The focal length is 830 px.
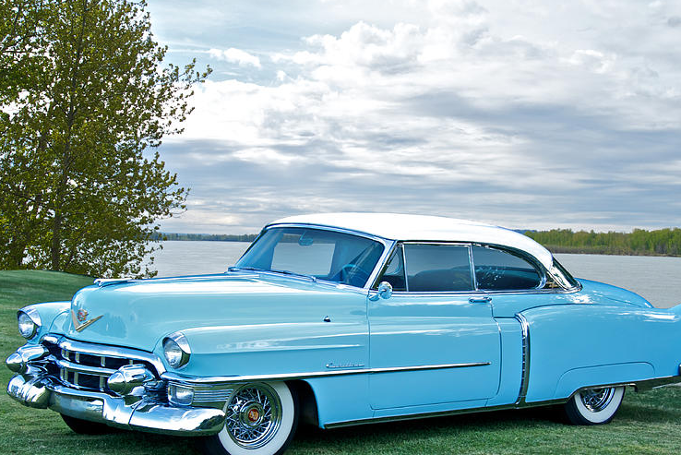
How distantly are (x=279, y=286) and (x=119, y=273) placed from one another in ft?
85.6

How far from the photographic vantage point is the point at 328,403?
19.0 ft

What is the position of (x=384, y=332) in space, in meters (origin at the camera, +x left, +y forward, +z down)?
(-0.32, 6.09, 0.77)

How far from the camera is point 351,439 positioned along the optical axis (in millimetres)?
6483

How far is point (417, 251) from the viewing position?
6.59 m

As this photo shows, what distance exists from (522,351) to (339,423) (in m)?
1.80

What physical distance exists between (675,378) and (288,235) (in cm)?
387

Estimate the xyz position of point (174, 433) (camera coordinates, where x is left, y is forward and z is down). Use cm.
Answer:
(103, 516, 128)

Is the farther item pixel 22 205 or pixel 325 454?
pixel 22 205

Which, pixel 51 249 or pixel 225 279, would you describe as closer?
pixel 225 279

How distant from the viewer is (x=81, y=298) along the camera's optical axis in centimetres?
595

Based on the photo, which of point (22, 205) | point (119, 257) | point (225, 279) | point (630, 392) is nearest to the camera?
point (225, 279)

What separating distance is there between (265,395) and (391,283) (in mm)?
1373

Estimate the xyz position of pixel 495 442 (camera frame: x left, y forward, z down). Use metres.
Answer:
(-1.22, 6.49, 1.69)

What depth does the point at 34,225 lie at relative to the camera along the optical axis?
88.7ft

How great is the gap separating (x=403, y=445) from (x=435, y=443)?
0.27 m

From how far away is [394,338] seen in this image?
242 inches

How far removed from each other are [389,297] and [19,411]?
3.69 meters

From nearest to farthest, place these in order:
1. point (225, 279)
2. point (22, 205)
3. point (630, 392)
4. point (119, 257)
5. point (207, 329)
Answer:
point (207, 329) → point (225, 279) → point (630, 392) → point (22, 205) → point (119, 257)

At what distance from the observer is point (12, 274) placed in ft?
87.5

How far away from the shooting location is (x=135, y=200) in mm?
28788

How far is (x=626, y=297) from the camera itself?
7751 millimetres

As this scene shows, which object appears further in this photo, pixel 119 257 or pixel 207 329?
pixel 119 257
